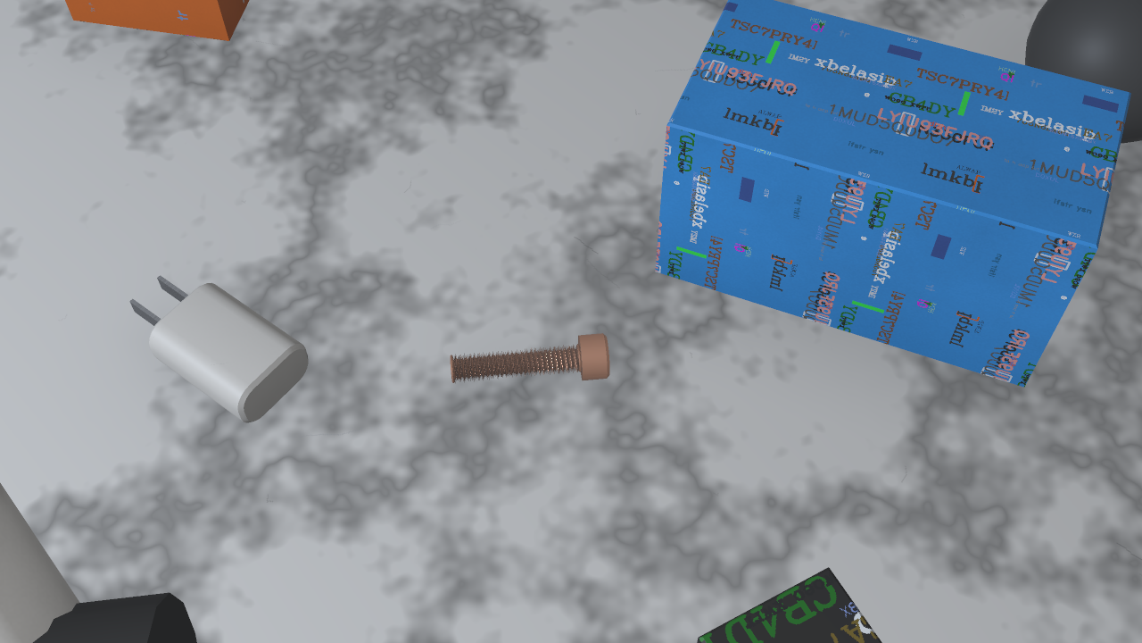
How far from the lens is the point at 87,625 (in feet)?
0.865

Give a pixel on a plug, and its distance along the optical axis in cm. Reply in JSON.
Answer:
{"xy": [226, 349], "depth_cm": 42.8}

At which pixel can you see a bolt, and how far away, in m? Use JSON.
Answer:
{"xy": [578, 358], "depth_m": 0.436}

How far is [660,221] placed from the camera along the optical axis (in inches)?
17.53

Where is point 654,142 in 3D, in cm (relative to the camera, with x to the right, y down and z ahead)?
(3.3, -7.0, 50.6)

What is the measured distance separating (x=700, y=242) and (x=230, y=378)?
0.164 m

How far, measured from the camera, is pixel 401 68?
531 millimetres

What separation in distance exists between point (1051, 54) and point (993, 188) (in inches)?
4.37

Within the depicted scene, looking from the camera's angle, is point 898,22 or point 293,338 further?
point 898,22

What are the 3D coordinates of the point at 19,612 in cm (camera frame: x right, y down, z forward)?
(-11.1, 5.9, 26.1)

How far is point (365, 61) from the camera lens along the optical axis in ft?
1.749

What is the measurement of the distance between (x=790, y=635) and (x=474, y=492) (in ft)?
0.485

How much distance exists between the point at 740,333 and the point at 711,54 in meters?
0.097

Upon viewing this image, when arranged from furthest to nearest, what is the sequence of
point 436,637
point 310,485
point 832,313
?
1. point 832,313
2. point 310,485
3. point 436,637

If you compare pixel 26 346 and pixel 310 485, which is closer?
pixel 310 485

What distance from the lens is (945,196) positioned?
388 mm

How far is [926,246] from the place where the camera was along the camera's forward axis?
1.327ft

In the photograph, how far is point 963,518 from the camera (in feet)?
1.355

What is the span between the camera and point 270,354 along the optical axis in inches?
16.81
